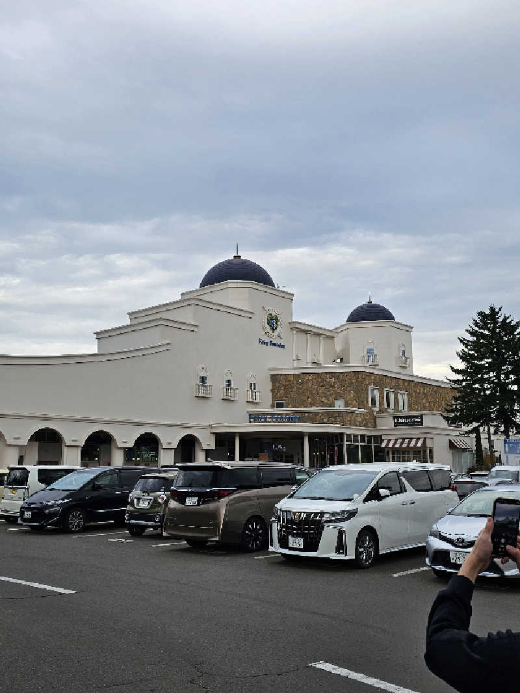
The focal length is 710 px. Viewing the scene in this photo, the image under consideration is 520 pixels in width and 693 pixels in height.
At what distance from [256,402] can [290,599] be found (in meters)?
40.1

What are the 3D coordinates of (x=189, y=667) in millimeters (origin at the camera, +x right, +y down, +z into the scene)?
(-629, 2866, 6297)

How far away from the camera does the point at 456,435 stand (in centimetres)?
4997

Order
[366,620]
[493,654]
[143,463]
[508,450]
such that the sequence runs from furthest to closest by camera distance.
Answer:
[143,463] > [508,450] > [366,620] > [493,654]

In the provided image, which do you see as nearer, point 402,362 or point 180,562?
point 180,562

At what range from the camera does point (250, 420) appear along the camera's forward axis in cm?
4738

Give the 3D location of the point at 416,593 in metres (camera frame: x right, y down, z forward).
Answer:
(2.26, 3.55, 10.15)

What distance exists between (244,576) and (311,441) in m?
37.0

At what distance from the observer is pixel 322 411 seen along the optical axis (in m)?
47.2

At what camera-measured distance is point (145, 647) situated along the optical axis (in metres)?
6.91

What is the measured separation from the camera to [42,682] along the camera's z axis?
587cm

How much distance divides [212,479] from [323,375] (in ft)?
116

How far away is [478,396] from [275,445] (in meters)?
15.1

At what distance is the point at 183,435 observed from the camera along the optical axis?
142 ft

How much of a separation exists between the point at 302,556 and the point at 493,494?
11.8ft

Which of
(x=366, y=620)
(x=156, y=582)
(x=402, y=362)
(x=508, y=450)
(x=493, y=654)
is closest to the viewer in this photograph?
(x=493, y=654)

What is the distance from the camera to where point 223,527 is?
47.1 feet

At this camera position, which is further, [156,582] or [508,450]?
[508,450]

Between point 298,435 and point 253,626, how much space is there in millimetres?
40867

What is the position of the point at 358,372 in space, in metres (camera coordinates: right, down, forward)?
(6.89, 1.80, 49.44)

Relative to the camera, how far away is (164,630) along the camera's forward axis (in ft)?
25.0

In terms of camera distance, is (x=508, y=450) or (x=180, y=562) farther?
(x=508, y=450)

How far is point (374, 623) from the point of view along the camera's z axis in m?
8.12
